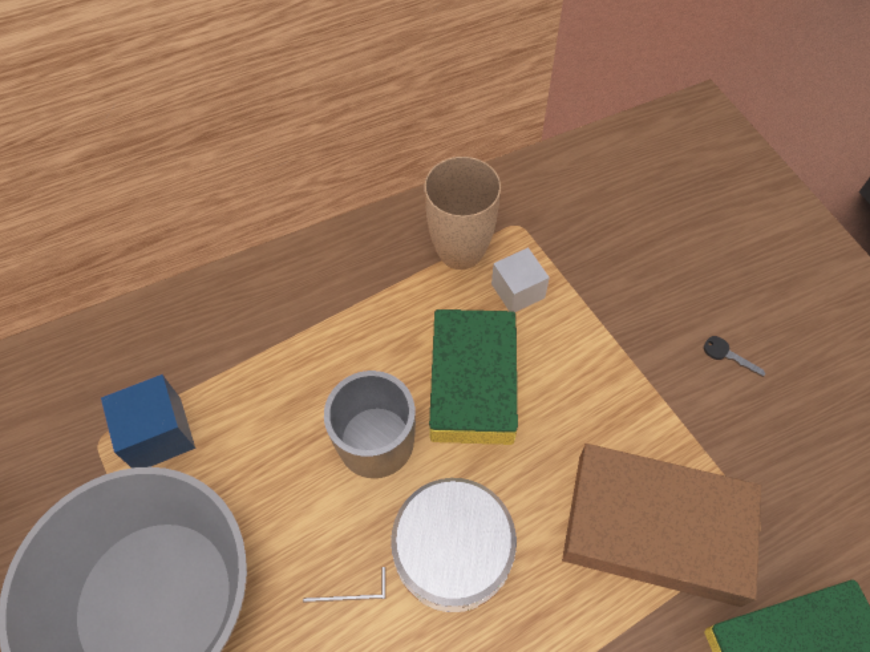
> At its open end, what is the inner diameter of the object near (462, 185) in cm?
approx. 5.7 cm
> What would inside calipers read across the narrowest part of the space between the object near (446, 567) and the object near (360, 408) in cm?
approx. 2.6 cm
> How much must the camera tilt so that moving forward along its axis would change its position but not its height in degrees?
approx. 62 degrees
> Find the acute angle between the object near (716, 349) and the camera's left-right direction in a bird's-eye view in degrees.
approx. 37 degrees
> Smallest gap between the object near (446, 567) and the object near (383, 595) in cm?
approx. 0.7 cm
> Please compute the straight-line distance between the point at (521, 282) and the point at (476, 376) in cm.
approx. 9.2 cm
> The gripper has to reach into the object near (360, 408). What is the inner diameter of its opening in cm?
approx. 5.5 cm
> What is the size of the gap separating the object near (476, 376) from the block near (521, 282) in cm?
approx. 1.5 cm
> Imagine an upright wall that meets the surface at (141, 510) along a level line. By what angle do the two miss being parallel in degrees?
approx. 22 degrees
